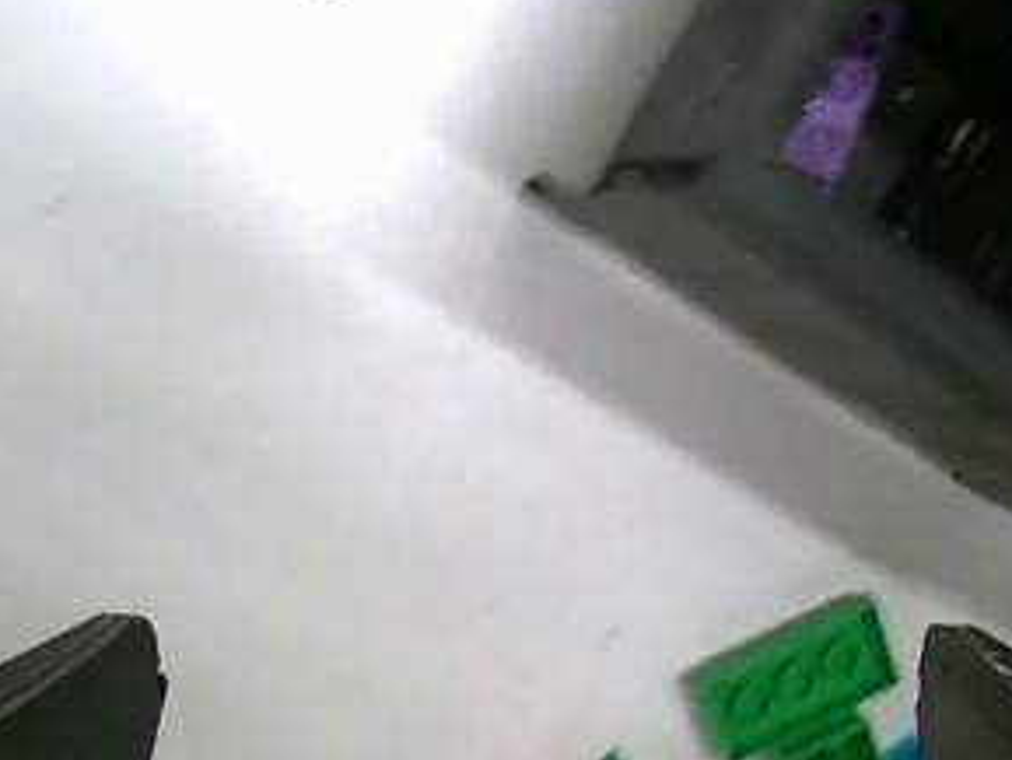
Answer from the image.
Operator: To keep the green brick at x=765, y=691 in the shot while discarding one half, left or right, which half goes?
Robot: left
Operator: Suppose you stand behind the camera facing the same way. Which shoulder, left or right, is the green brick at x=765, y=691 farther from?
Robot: left
